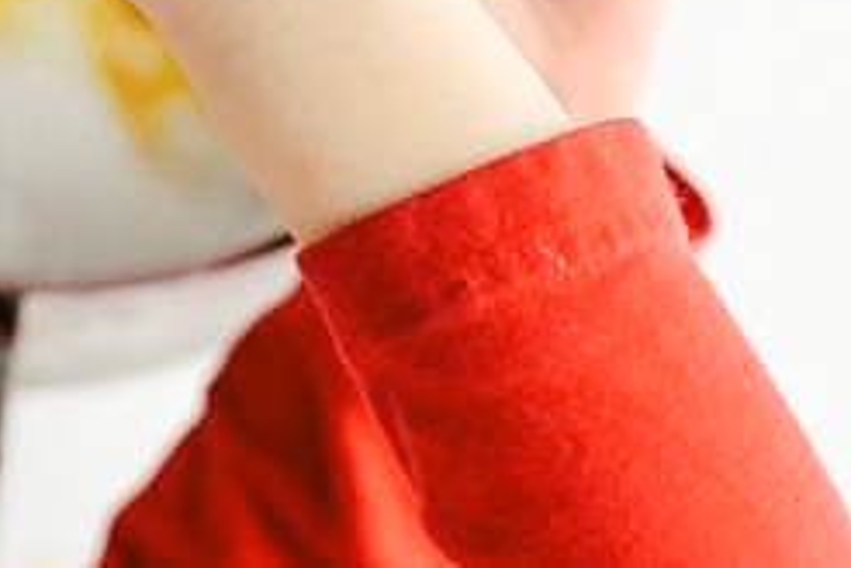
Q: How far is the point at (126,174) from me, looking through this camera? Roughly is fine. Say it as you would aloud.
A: ninety-one centimetres
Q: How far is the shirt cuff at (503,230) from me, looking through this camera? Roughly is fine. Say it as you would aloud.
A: seventy-five centimetres
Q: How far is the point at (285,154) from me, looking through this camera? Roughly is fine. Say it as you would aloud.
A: seventy-six centimetres
